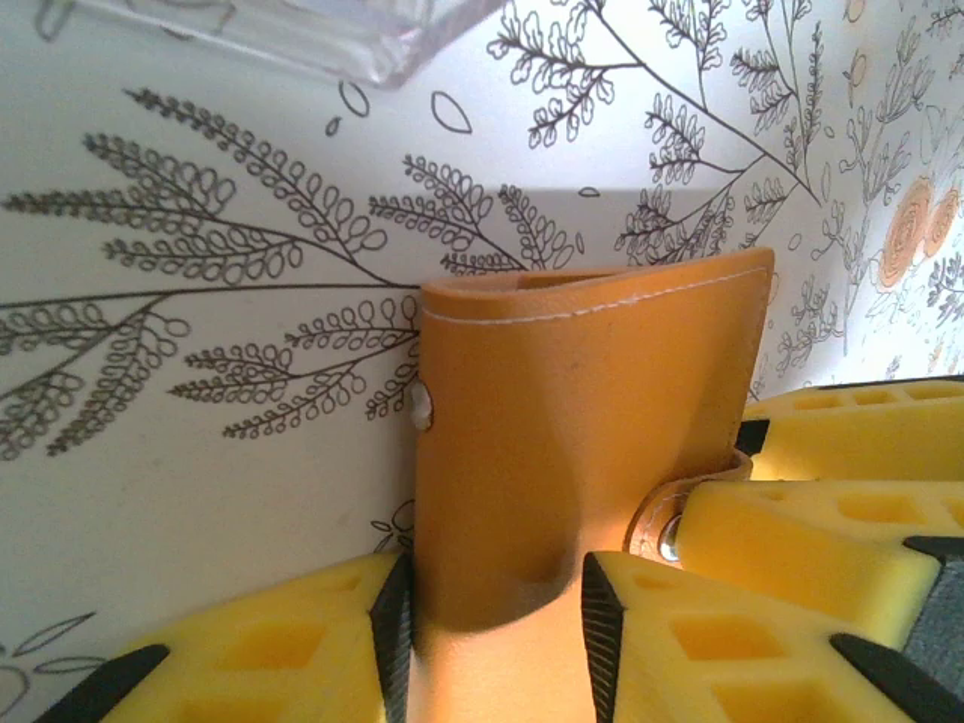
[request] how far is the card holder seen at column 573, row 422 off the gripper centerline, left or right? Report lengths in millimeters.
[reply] 10 mm to the right
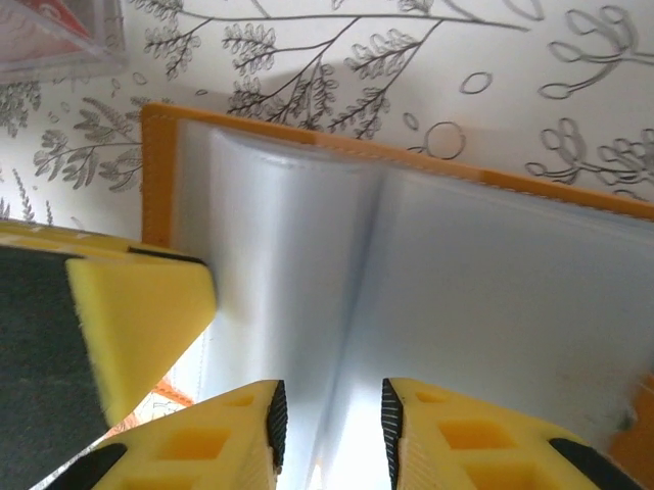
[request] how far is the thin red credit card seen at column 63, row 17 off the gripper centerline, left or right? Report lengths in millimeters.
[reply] 85 mm to the left
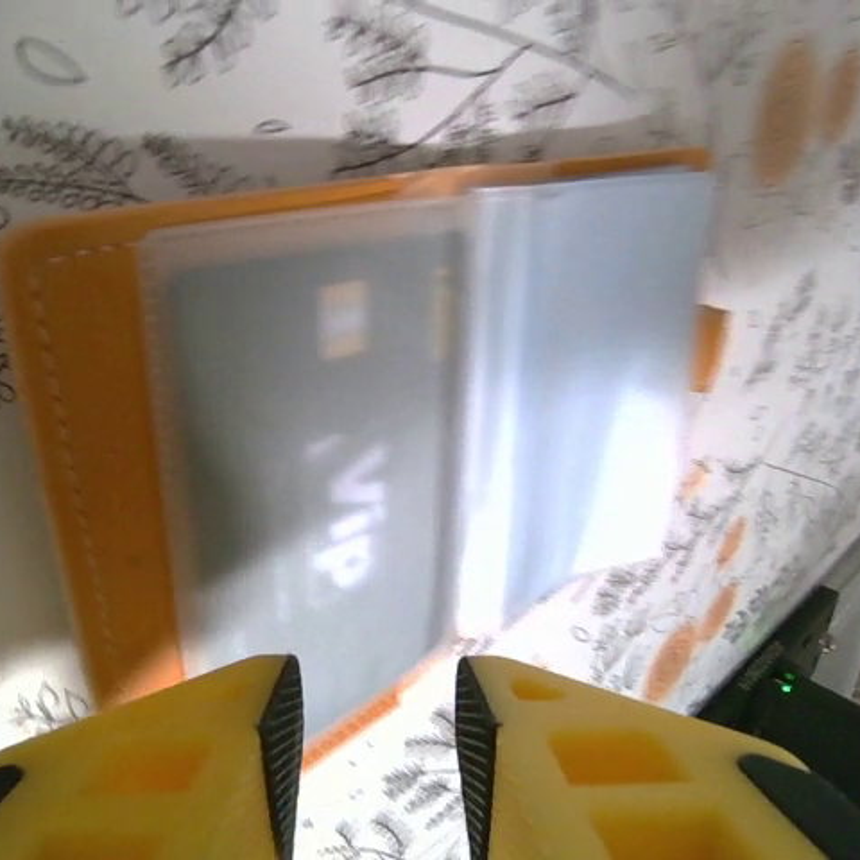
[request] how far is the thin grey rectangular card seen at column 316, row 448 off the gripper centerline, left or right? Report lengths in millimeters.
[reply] 10 mm to the left
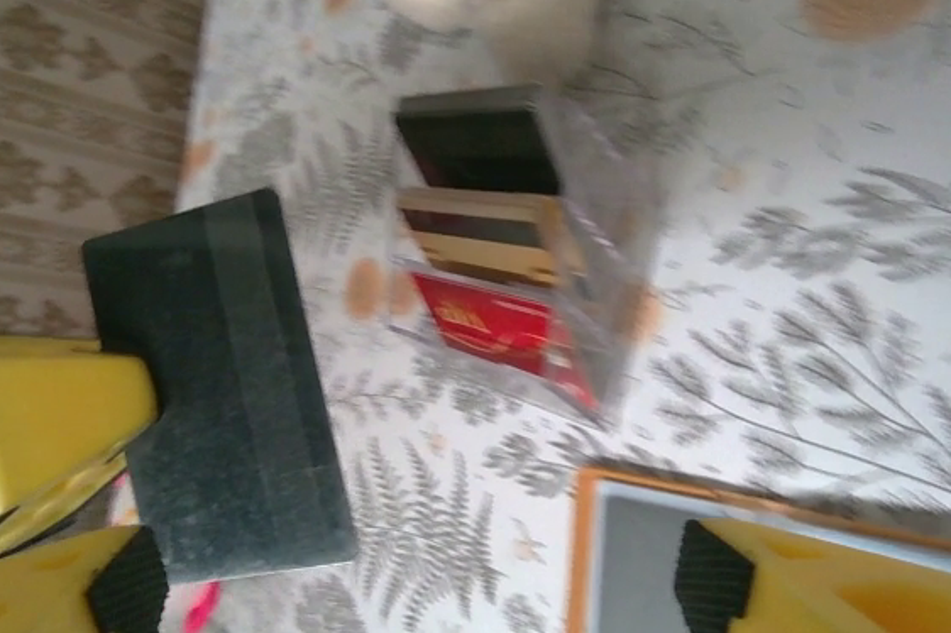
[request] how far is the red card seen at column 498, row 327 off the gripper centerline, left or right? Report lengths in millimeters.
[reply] 35 mm to the right
